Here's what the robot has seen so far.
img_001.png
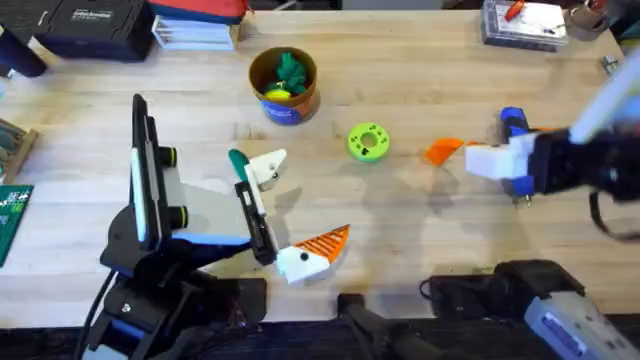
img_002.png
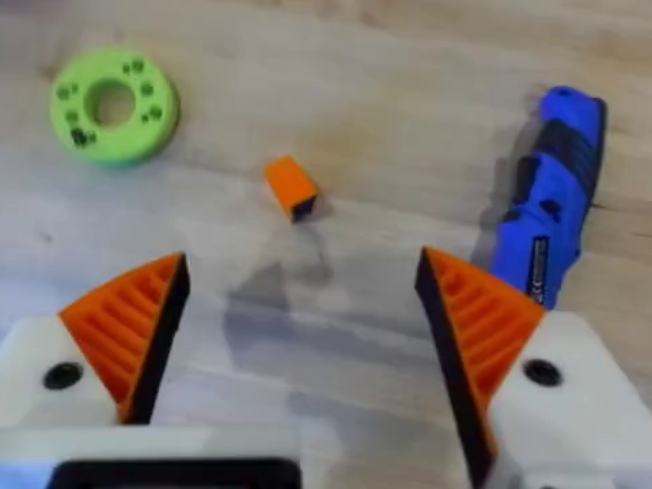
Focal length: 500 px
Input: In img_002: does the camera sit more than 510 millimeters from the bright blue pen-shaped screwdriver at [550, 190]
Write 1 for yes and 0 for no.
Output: 0
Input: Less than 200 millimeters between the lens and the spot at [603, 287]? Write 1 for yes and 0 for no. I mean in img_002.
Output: 0
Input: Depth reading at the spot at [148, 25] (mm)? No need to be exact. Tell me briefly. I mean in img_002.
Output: 373 millimeters.
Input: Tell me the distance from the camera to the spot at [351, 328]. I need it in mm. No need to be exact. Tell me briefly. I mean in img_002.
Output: It's roughly 369 millimeters from the lens.
